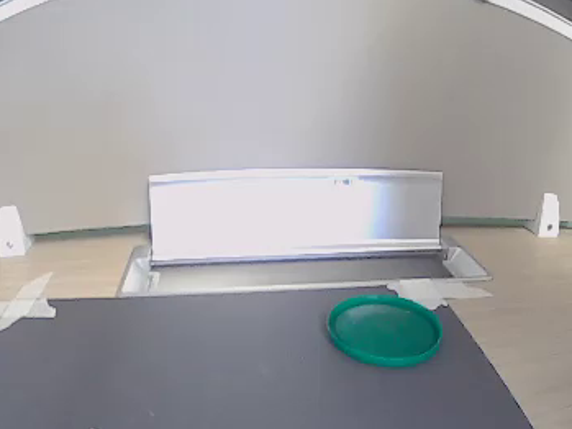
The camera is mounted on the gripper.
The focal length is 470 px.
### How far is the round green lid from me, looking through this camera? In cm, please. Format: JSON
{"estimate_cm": 33.1}

